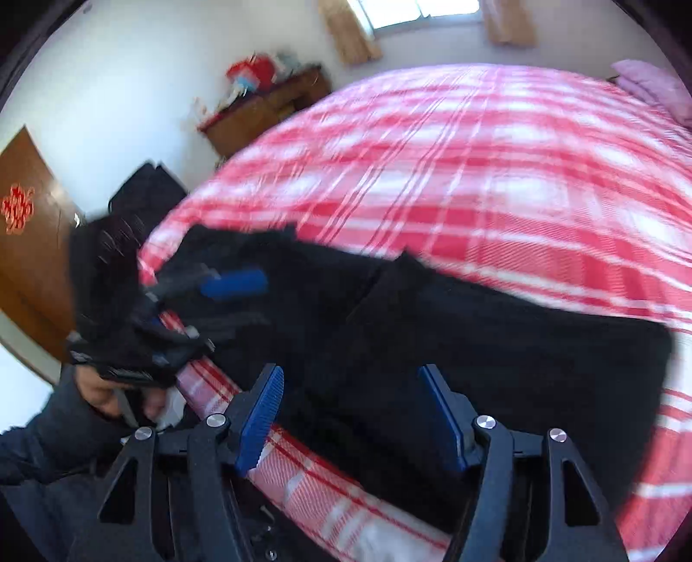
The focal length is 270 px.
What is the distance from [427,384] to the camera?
0.326 feet

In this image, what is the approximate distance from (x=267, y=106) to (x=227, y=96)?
0.61m

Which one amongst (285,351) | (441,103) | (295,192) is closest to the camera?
(285,351)

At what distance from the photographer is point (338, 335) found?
186mm

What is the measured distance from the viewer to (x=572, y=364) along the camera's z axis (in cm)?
10.8

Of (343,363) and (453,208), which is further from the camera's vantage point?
(453,208)

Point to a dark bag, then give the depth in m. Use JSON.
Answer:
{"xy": [146, 194], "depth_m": 1.439}

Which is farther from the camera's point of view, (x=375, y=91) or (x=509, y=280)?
(x=375, y=91)

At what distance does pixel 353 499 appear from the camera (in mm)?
122

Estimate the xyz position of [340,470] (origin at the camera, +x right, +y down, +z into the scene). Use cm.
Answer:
(-0.5, 10.3, 13.4)

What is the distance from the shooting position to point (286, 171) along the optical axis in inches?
17.57

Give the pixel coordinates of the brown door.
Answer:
(26, 225)

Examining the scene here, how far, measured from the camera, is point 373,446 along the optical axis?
13.2cm

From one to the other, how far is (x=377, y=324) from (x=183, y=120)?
96.55 inches

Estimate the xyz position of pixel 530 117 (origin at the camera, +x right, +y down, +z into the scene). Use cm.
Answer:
(30.9, -30.5, 29.1)

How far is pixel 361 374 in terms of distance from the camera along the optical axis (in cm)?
16.3

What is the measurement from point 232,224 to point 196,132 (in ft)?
6.94

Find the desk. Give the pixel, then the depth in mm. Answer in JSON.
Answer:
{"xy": [264, 113], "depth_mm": 1592}

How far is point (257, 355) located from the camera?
0.21m

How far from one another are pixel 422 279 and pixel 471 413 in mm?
124
